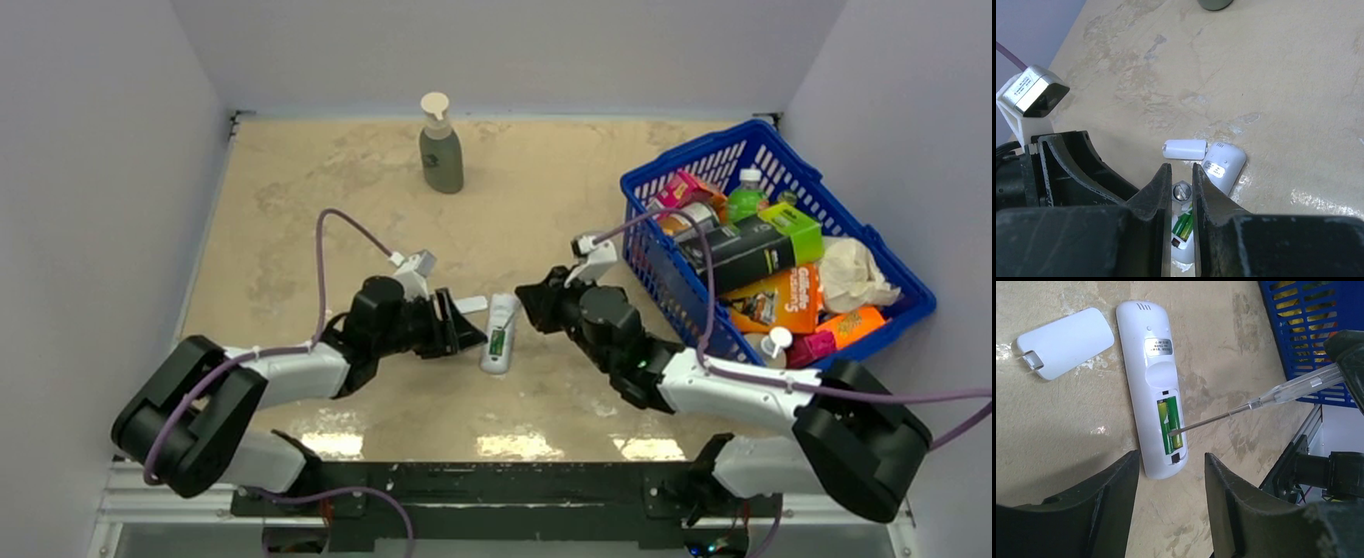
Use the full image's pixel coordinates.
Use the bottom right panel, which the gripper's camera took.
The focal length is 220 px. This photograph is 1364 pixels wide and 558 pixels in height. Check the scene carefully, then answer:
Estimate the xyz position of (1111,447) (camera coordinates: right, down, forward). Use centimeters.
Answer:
(-5.4, 2.0, 16.8)

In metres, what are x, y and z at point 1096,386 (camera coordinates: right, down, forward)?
(-0.061, -0.025, 0.157)

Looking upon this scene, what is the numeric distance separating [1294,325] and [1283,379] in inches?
4.34

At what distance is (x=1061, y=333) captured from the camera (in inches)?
5.20

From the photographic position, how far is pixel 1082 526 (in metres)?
0.06

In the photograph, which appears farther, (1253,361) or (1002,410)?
(1253,361)

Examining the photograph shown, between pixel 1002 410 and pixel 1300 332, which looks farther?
pixel 1300 332

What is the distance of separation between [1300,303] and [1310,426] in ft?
1.23

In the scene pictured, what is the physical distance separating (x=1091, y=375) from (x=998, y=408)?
0.06m

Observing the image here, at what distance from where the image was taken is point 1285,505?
0.07m

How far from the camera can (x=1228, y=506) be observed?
75 millimetres

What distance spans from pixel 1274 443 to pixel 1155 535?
0.29 metres

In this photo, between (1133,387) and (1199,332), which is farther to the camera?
(1199,332)

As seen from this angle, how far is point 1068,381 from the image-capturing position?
14.3 cm

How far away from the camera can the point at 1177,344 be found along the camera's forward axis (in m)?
0.21

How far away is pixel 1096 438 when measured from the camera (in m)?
0.16

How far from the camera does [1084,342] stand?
0.14m

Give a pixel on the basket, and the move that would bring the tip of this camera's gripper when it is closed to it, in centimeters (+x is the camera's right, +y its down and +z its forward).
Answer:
(1306, 333), offset (20.2, -16.3, 20.2)
